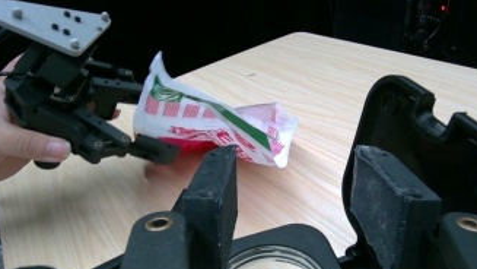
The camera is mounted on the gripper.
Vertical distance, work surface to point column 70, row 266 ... 0 millimetres
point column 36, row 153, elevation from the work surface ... 92 millimetres
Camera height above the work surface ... 213 millimetres
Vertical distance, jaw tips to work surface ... 141 millimetres
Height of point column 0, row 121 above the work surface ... 112 millimetres
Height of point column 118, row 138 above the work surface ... 86 millimetres
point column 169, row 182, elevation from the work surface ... 0 millimetres
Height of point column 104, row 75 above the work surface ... 113 millimetres
